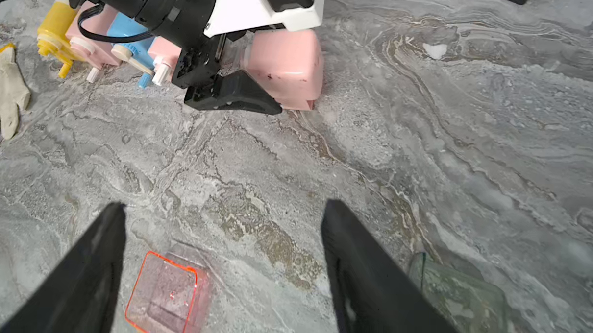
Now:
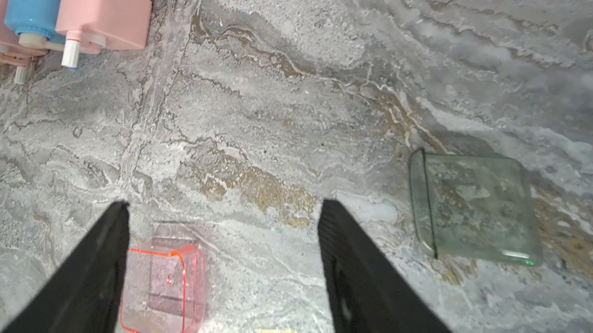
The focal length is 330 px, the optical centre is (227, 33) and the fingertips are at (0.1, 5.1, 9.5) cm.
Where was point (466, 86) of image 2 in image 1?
[470, 218]
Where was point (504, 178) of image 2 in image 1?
[488, 306]
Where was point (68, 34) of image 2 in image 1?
[160, 59]
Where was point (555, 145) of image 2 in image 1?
[538, 293]
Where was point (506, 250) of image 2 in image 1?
out of view
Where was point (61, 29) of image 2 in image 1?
[152, 52]
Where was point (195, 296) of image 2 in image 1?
[192, 317]
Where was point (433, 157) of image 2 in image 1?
[432, 266]
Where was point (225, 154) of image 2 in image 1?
[250, 203]
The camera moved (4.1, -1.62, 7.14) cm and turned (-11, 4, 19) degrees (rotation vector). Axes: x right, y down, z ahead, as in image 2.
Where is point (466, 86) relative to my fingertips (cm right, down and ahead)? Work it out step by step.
Same point in image 1: (470, 218)
Lens distortion: small, but non-square pixels can throw off triangulation
Estimated depth ≈ 21.8 cm
Right of the camera ≈ 15.9 cm
Down from the camera ≈ 3.3 cm
Offset = (right, down, depth) - fingertips = (15.9, 3.3, 21.8) - (0.1, 5.1, 9.5) = (15.8, -1.8, 12.3) cm
Would the fingertips close on that exact spot? no
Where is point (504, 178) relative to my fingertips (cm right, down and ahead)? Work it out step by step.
Same point in image 1: (488, 306)
Lens distortion: small, but non-square pixels can throw off triangulation
Estimated depth ≈ 19.2 cm
Right of the camera ≈ 16.2 cm
Down from the camera ≈ 7.9 cm
Offset = (right, down, depth) - fingertips = (16.2, 7.9, 19.2) - (0.1, 5.1, 9.5) = (16.1, 2.8, 9.7) cm
Would the fingertips close on that exact spot? no
